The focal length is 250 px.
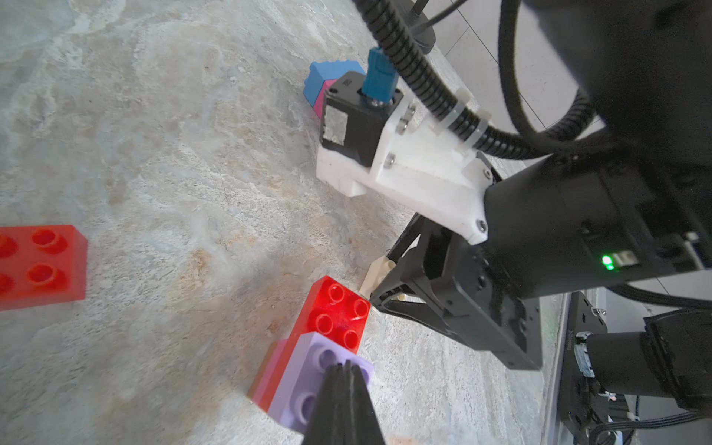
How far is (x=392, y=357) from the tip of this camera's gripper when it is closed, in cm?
12.7

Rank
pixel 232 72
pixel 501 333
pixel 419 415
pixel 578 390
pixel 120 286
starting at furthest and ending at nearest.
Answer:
pixel 578 390 > pixel 232 72 > pixel 419 415 > pixel 120 286 > pixel 501 333

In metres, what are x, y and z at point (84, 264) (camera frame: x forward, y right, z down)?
(0.136, -0.143, 0.016)

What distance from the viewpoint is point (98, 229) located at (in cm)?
14.6

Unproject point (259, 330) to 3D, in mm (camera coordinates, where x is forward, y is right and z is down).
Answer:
(169, -58, 62)

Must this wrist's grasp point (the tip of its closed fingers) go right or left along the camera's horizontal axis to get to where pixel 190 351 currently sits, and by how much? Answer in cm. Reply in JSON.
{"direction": "left", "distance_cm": 9.1}

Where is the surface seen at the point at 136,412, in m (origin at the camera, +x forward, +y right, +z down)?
(0.128, -0.108, 0.087)

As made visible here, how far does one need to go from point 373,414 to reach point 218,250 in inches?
5.75

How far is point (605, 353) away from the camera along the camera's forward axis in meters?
0.306

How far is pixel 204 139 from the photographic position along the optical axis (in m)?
0.194

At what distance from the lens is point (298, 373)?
101mm

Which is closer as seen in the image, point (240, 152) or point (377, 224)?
point (240, 152)

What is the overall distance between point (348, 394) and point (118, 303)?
14.3 centimetres

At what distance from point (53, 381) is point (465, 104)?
21.9 centimetres

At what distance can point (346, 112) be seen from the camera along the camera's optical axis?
0.121 meters

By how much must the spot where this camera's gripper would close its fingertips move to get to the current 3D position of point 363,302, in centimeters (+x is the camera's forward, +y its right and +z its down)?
(4.4, 1.0, -1.4)

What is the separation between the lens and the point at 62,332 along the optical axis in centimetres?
12.5

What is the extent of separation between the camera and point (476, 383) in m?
0.241

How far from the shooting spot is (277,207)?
8.04 inches

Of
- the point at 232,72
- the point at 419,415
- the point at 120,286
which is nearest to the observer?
the point at 120,286

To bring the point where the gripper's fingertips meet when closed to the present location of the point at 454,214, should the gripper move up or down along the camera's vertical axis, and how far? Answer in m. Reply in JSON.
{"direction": "up", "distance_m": 0.058}

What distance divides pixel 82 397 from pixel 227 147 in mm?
164

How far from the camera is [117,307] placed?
0.138 m

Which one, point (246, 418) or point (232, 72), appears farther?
point (232, 72)

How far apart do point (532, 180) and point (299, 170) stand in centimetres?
17.4

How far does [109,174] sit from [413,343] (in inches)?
9.94
